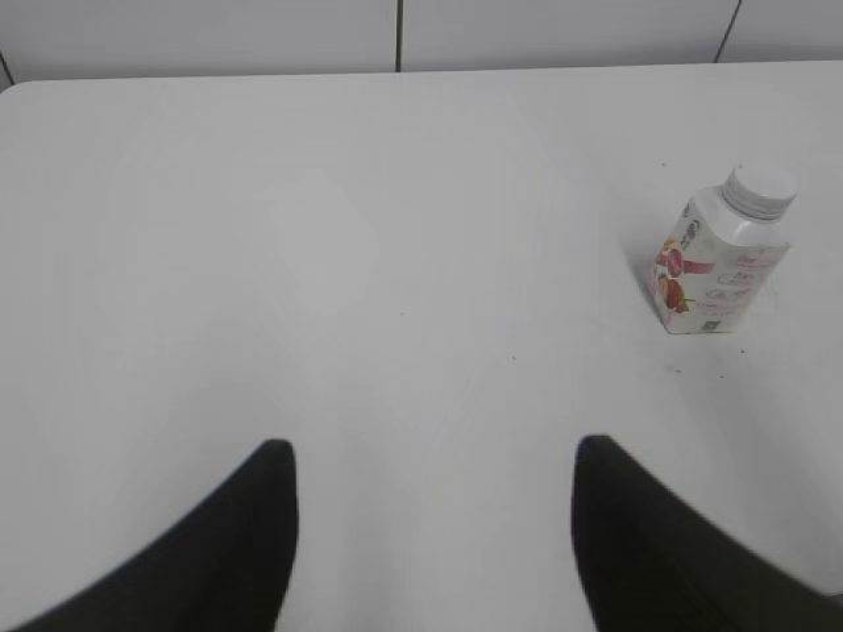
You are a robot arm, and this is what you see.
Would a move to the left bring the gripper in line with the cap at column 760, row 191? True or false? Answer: False.
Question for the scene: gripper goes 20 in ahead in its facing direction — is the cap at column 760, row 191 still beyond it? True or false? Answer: False.
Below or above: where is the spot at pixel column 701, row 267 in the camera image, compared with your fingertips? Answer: Above.
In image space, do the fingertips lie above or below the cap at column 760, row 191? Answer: Below.
